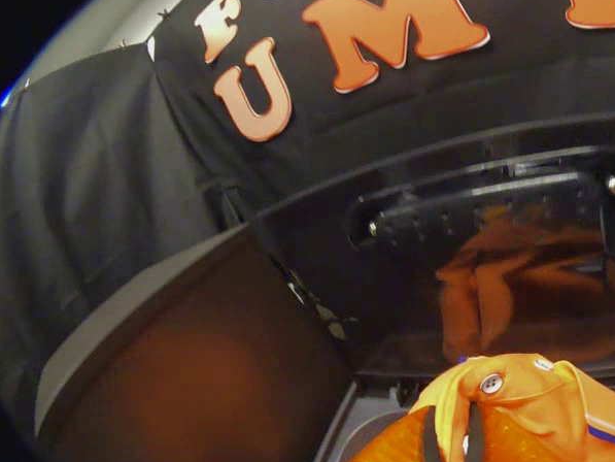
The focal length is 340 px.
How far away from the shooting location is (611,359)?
162 millimetres

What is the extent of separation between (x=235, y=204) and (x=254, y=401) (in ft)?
3.584

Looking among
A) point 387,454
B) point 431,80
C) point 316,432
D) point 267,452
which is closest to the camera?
point 387,454

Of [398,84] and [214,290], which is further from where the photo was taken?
[398,84]

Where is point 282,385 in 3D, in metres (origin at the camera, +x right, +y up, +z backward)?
(-0.037, -0.170, -0.310)

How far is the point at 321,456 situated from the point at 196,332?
191 millimetres

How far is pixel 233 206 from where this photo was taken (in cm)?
131.8

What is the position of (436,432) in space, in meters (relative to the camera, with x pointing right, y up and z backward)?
(0.038, -0.081, -0.093)

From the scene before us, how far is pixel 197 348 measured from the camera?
27.4cm

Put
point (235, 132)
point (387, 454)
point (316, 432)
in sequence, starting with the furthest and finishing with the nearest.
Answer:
1. point (235, 132)
2. point (316, 432)
3. point (387, 454)

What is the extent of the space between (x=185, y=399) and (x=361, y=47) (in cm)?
82.7

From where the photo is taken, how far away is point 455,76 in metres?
0.604

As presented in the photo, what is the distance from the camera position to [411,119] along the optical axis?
72.1 centimetres

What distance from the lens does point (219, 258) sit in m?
0.320

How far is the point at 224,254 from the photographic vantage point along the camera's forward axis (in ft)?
1.066

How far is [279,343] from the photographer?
329mm

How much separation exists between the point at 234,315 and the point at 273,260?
8.2 centimetres

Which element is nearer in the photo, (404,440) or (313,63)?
(404,440)

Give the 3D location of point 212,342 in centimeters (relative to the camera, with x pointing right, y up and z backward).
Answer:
(-9.4, -10.6, -28.5)

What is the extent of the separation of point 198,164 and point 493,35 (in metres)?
1.088

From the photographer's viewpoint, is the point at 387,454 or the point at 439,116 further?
the point at 439,116

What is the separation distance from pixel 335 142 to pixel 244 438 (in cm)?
81.4

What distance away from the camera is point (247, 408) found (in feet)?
0.904
